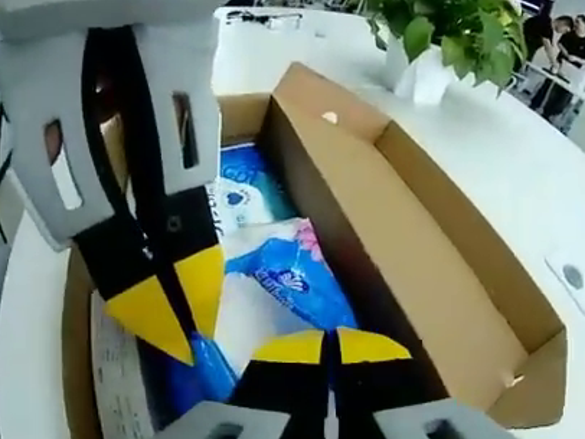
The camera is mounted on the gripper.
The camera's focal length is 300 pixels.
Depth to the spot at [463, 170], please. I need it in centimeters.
~37.7 centimetres
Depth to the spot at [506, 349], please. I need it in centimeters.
~16.0 centimetres
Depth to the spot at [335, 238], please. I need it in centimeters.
~17.9 centimetres
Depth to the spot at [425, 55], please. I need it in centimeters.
~45.3 centimetres
